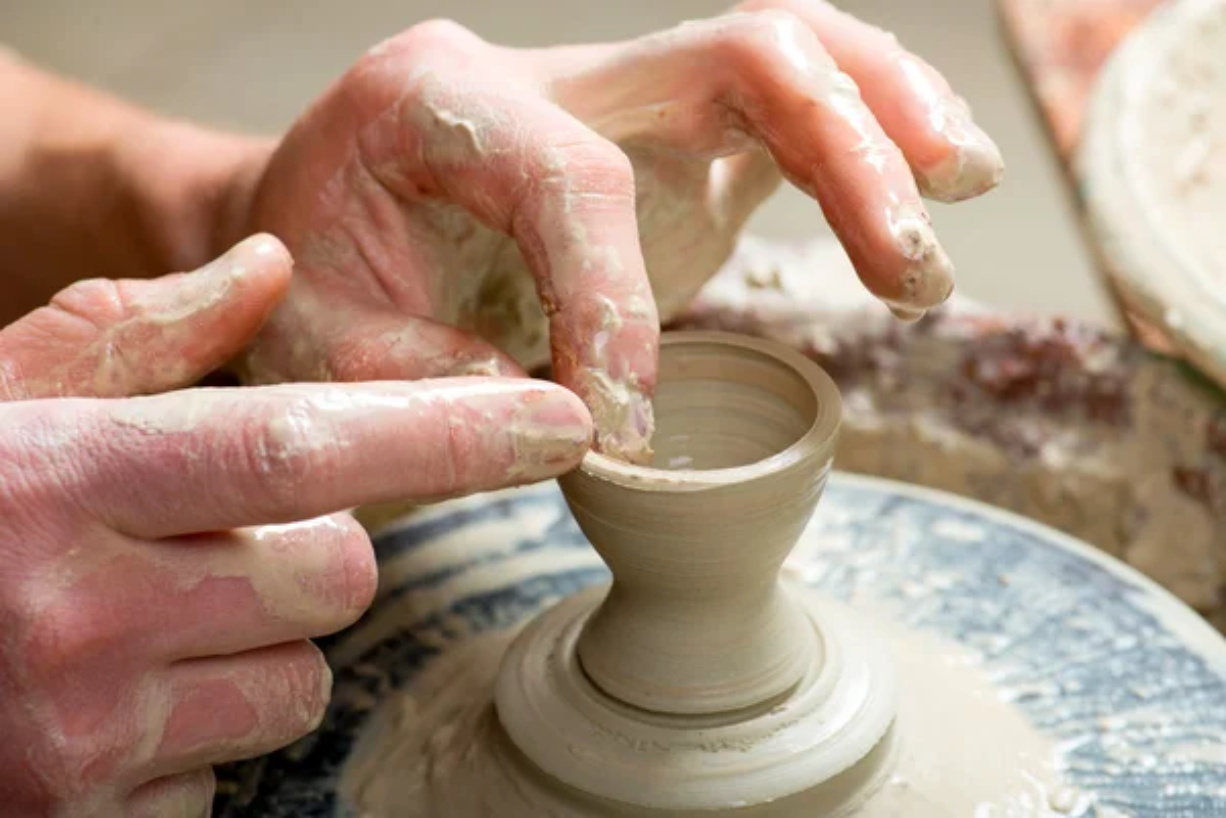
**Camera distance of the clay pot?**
approximately 31.7 cm

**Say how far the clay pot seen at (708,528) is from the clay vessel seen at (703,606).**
approximately 2.1 cm

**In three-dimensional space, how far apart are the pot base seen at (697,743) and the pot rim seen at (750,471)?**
approximately 4.7 cm

